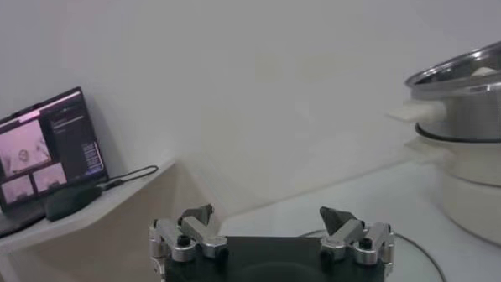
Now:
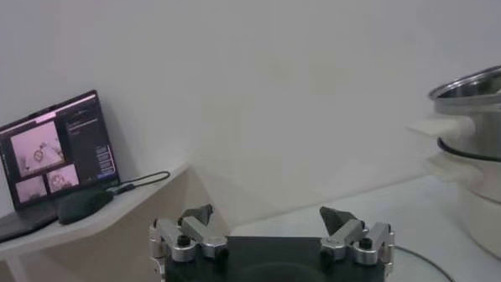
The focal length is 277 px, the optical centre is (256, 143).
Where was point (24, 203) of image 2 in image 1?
[11, 203]
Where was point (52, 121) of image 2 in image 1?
[36, 119]
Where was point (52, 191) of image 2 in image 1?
[39, 190]
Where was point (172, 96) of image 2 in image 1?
[158, 91]
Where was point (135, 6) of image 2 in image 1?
[116, 0]
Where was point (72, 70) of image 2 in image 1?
[54, 67]
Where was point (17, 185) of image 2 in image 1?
[3, 185]
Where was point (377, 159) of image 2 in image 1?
[361, 147]
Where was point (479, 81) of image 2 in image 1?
[453, 68]
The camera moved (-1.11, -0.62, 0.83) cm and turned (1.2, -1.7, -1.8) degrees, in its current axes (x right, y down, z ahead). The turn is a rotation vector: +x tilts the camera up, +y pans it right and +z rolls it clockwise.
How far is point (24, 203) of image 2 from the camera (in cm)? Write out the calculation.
Same point in image 1: (11, 203)
Lens distortion: small
Corrected for the turn = (11, 203) rotated by (-1.2, 1.7, 1.8) degrees = (22, 200)
Parallax in y = 200 − 203 = -3 px, too small to triangulate
Estimated depth ≈ 77.7 cm
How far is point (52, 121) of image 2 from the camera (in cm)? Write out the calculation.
Same point in image 1: (36, 119)
Lens distortion: small
Corrected for the turn = (36, 119) rotated by (-1.2, 1.7, 1.8) degrees = (50, 119)
Parallax in x = 50 − 52 = -2 px, too small to triangulate
Estimated depth ≈ 74.9 cm
